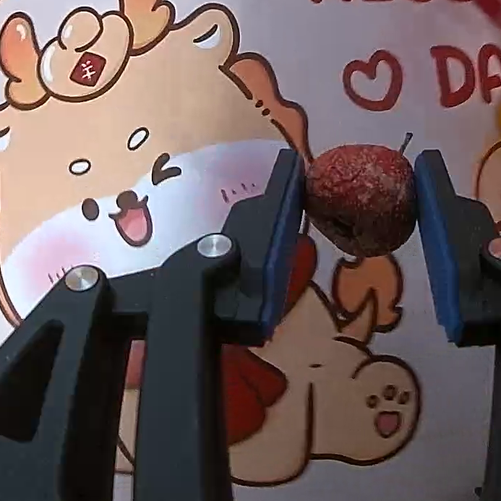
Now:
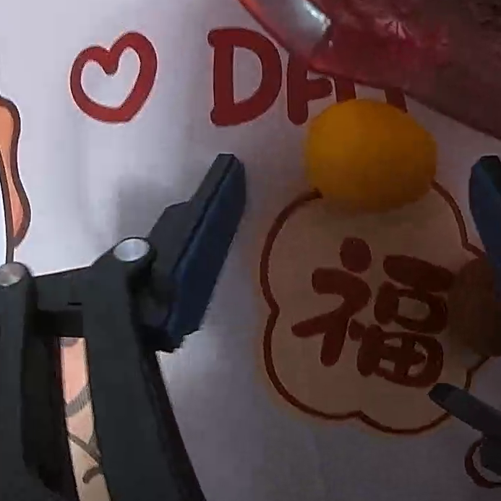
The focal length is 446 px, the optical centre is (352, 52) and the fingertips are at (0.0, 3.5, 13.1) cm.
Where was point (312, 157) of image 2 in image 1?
[499, 124]
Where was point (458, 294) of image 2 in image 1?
out of view
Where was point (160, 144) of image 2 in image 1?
[412, 121]
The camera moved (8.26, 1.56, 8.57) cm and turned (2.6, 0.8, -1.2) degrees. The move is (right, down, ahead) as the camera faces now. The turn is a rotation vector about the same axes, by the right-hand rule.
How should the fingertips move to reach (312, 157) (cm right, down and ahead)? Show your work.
Same point in image 1: (499, 124)
Lens distortion: too large to triangulate
Depth ~ 11.6 cm
Right of the camera = (x - centre x) * depth / focal length = (312 - 352) * 11.6 / 446 = -1.0 cm
Down from the camera = (y - centre y) * depth / focal length = (157 - 52) * 11.6 / 446 = 2.7 cm
From the fingertips = (right, down, depth) - fingertips = (-1.0, 2.7, 11.6) - (0.0, 3.5, 13.1) = (-1.0, -0.8, -1.5) cm
Is that point where the fingertips would close? maybe
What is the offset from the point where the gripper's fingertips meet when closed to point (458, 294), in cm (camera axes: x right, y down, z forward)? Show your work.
Same point in image 1: out of view, so can't triangulate
Depth ~ 11.7 cm
Right of the camera ~ 3.2 cm
Down from the camera ~ 7.3 cm
From the fingertips = (right, down, depth) - fingertips = (3.2, 7.3, 11.7) - (0.0, 3.5, 13.1) = (3.2, 3.8, -1.4) cm
Is that point where the fingertips would close? no
